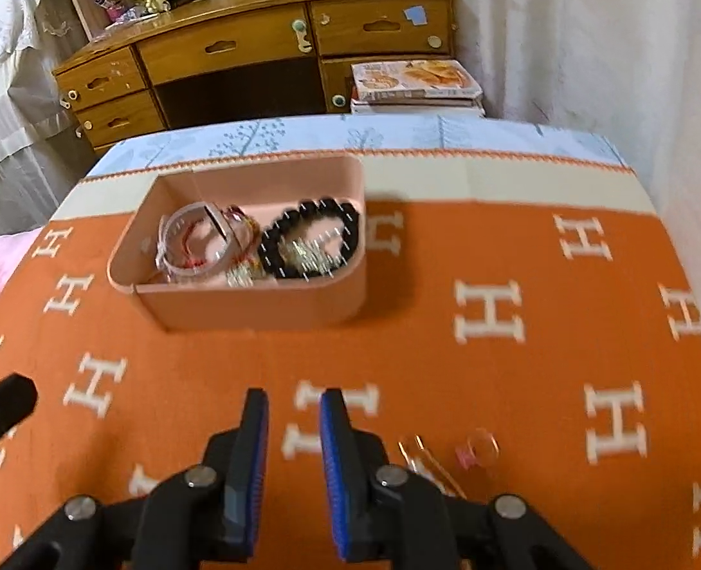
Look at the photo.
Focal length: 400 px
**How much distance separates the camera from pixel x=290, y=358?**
23.6 centimeters from the camera.

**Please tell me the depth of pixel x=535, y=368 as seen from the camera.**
21.6 centimeters from the camera.

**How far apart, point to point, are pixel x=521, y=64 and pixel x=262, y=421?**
Best guess: 69.5 centimeters.

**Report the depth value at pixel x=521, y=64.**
Looks like 55.4 centimeters.

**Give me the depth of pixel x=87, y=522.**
About 5.3 centimeters from the camera.

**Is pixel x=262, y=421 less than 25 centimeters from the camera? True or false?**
True

